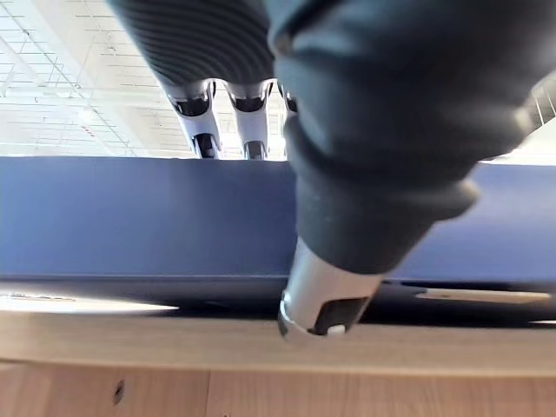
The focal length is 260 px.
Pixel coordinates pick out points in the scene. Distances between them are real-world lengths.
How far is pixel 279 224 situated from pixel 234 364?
66mm

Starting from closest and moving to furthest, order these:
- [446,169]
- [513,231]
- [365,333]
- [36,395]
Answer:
[446,169] < [513,231] < [365,333] < [36,395]

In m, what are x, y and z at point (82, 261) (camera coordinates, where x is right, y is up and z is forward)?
(-0.066, -0.015, 0.086)

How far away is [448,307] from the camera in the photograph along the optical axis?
0.331 feet

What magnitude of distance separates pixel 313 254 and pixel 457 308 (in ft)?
0.229

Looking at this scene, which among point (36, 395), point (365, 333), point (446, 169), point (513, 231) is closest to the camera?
point (446, 169)

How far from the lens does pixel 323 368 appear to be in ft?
0.376

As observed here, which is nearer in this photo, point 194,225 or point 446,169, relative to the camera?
point 446,169

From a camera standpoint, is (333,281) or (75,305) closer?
(333,281)

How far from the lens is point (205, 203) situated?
0.093 meters

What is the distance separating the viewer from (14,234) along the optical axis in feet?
0.293

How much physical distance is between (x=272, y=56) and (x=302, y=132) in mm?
35

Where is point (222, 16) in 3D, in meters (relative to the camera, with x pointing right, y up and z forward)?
(-0.014, 0.046, 0.060)

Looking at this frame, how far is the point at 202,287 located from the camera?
0.088 meters

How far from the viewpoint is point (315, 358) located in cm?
11.3

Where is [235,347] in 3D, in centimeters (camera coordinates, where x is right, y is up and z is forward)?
(-2.0, -5.3, 10.7)

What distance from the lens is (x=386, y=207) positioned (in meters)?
0.053

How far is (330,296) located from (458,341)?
0.071m

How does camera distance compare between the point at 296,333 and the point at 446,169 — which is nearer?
the point at 446,169

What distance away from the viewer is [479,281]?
0.079 m

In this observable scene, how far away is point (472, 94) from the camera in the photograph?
43 millimetres

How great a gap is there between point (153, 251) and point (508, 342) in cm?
13.7
